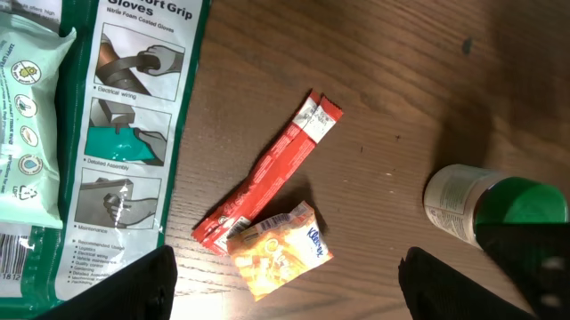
**Question:** If the screen darkens row by row starting at the top, which of the pale green pack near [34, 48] or the barcode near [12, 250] goes dark first?
**Answer:** the pale green pack

**Question:** To close up the packing gap between the gripper and the pale green pack, which direction should the pale green pack be pushed, as seen from the camera, left or right?
**Answer:** right

**Question:** Which way does the pale green pack travel if it's shoved outward, away from the photo's middle, left or right?
**Answer:** left

